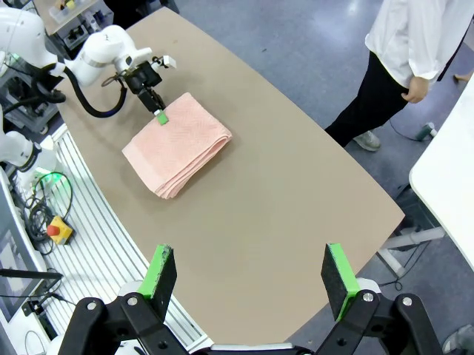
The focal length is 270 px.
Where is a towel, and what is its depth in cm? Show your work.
Location: (167, 153)
Opposite edges: (142, 179), (207, 112)
Size in pixels = sqrt((207 - 142)^2 + (179 - 112)^2) = 93 px
Physical size ≈ 24.5 cm
Distance = focal length * physical size / size in pixels = 270 * 24.5 / 93 = 71.1 cm
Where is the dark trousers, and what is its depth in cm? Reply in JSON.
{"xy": [379, 100], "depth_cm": 91.7}
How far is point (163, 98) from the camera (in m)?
0.790
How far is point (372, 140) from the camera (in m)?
1.630
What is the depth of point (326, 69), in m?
1.830
